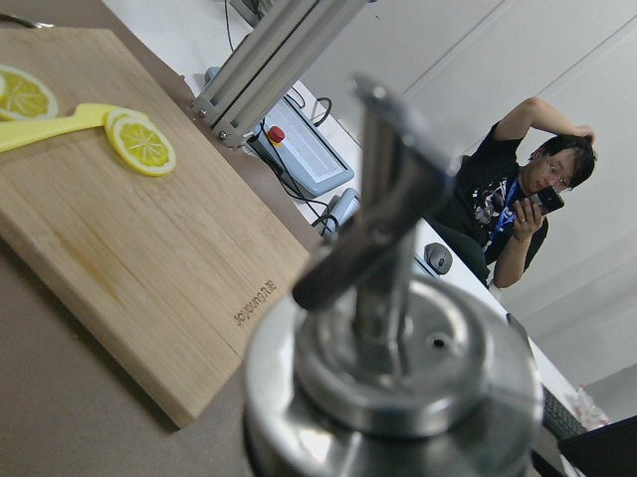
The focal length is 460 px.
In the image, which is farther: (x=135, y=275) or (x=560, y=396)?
(x=560, y=396)

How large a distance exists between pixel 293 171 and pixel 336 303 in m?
0.63

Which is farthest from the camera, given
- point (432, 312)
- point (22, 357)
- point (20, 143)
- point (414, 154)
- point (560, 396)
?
point (560, 396)

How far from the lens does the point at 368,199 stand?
140 millimetres

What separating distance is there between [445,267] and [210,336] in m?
0.81

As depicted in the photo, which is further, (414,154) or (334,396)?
(334,396)

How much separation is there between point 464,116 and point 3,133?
2.21 meters

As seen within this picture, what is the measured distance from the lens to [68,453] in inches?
9.45

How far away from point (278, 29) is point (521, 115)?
4.589ft

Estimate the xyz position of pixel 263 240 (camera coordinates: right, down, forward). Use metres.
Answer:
(-0.054, 0.004, 0.444)

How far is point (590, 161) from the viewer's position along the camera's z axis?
1.63m

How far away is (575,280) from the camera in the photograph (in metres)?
2.26

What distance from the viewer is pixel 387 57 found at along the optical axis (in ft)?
7.30

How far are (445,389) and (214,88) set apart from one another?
0.44 metres

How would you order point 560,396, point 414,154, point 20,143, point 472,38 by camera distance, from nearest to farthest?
1. point 414,154
2. point 20,143
3. point 560,396
4. point 472,38

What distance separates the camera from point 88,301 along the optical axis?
0.921 feet

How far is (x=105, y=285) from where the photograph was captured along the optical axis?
29.5 centimetres

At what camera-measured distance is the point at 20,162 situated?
303 millimetres

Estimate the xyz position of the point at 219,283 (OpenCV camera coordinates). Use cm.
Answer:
(-8.0, 3.7, 36.9)

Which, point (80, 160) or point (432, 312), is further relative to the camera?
point (80, 160)

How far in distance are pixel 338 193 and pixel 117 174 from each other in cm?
58.4

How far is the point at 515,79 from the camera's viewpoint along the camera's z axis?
2.12 meters

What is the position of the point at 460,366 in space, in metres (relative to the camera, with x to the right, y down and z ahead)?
(0.049, 0.045, 0.162)
